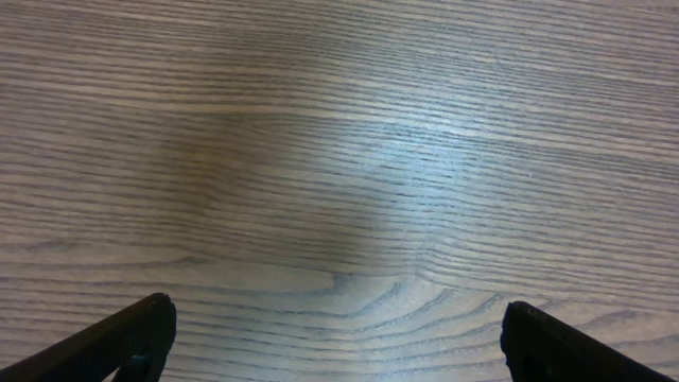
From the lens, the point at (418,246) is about 20.1 cm away.
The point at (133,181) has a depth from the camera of 19.1 cm.
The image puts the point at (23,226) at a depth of 19.1 cm.
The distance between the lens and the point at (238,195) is 19.4 cm.
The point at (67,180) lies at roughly 18.9 cm from the camera.
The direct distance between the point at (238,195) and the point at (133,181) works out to 5.9 cm.
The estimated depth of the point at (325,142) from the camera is 19.2 cm.
